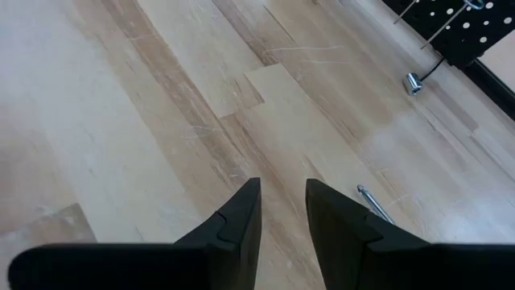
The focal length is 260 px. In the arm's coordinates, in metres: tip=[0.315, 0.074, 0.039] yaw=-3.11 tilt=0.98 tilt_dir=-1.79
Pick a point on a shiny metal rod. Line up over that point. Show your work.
Shiny metal rod: at (362, 189)
Spot straight below the gripper: (249, 223)
Error right in the image ≈ 0.087 m
Error up in the image ≈ 0.033 m
Image right, in the arm's axes = (cos(yaw), sin(yaw)) = (cos(-3.11), sin(-3.11)) = (-1.000, -0.032)
Image up, in the arm's axes = (-sin(yaw), cos(yaw)) = (0.032, -1.000)
Move = error right × image right + error up × image up = 0.087 × (-1.000, -0.032) + 0.033 × (0.032, -1.000) = (-0.086, -0.036) m
New position = tip + move = (0.315, 0.074) + (-0.086, -0.036) = (0.229, 0.038) m
Distance to move = √((-0.086)² + (-0.036)²) = 0.093 m
Lined up to begin with (within 0.02 m)? 0.093 ≥ 0.02, so no
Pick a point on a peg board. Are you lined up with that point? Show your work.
Peg board: at (478, 28)
Spot straight below the gripper: (249, 223)
Error right in the image ≈ 0.255 m
Error up in the image ≈ 0.236 m
Image right, in the arm's axes = (cos(yaw), sin(yaw)) = (cos(-3.11), sin(-3.11)) = (-1.000, -0.032)
Image up, in the arm's axes = (-sin(yaw), cos(yaw)) = (0.032, -1.000)
Move = error right × image right + error up × image up = 0.255 × (-1.000, -0.032) + 0.236 × (0.032, -1.000) = (-0.247, -0.244) m
New position = tip + move = (0.315, 0.074) + (-0.247, -0.244) = (0.068, -0.170) m
Distance to move = √((-0.247)² + (-0.244)²) = 0.347 m
Lined up (within 0.02 m)? 0.347 ≥ 0.02, so no
